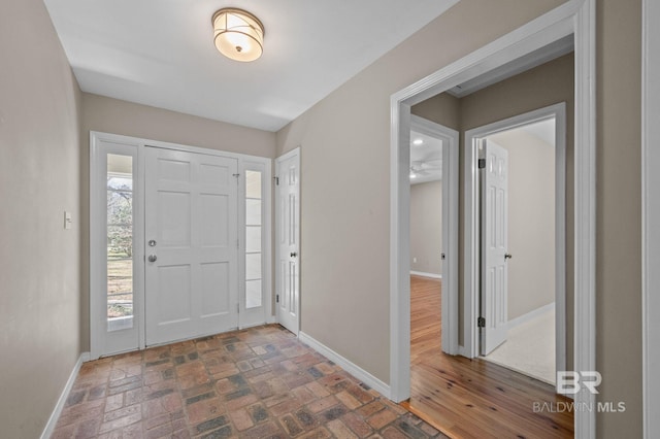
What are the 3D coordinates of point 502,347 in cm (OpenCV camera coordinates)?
(180, 134, 298)

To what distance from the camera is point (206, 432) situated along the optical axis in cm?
177

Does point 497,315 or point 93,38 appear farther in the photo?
point 497,315

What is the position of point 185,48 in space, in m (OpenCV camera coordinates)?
(-1.07, -1.26, 2.11)

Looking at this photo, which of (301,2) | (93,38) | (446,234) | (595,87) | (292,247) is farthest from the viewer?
(292,247)

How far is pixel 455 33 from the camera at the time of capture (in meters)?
1.71

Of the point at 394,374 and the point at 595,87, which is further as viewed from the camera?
the point at 394,374

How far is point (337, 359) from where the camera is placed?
263 cm

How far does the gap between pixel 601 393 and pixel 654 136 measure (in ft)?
3.29

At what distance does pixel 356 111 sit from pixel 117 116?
7.93 ft

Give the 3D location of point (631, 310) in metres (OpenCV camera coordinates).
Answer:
(1.14, 0.35, 1.09)

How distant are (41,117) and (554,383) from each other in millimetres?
3989

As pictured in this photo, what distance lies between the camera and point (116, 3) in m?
1.68

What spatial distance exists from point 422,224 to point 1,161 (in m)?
7.83

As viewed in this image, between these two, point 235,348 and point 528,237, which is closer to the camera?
point 235,348

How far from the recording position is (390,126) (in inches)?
83.8

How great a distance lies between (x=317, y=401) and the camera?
208 centimetres

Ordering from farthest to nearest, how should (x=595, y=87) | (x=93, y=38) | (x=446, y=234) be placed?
(x=446, y=234) > (x=93, y=38) > (x=595, y=87)

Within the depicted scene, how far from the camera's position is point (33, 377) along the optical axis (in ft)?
4.97

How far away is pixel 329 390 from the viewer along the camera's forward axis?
87.4 inches

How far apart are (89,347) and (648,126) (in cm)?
411

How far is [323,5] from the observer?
5.61 feet

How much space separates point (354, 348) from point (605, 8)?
2528mm
